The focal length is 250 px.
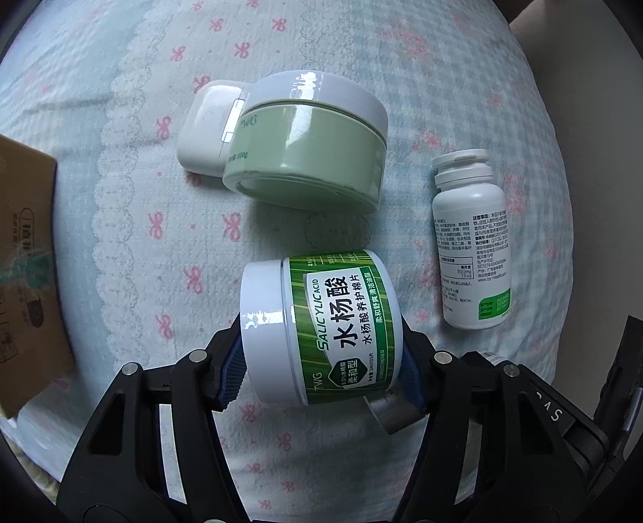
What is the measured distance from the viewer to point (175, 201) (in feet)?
0.404

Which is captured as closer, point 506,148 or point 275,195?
point 275,195

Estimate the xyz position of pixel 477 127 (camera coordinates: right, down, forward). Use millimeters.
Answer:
(129, -99, 158)

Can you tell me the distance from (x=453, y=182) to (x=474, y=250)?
4.1 cm

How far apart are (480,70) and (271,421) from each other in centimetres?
35.3

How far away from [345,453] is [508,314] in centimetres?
15.8

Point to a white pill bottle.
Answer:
[472,237]

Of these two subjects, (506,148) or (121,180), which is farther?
(506,148)

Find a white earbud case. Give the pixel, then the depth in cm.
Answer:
(209,129), 11.2 cm

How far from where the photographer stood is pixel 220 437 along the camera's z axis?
0.127 meters

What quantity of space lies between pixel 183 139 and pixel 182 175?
22mm

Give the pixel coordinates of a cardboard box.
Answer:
(28, 274)

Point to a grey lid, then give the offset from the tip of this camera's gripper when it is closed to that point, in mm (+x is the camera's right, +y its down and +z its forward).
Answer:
[335,92], offset (5, -91, -53)

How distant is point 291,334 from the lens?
3.03 inches

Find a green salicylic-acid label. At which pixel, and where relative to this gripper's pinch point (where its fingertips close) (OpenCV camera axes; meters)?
[322, 326], offset (0.000, -0.009, -0.053)

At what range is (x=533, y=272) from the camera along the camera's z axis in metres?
0.173

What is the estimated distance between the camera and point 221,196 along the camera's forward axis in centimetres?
12.9

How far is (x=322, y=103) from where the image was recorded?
0.077 metres

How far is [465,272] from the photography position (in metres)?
0.123

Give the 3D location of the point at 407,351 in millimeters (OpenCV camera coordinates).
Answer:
(32, 39, 83)

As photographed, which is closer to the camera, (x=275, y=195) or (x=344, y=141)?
(x=344, y=141)

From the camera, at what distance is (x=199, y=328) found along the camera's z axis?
128 mm
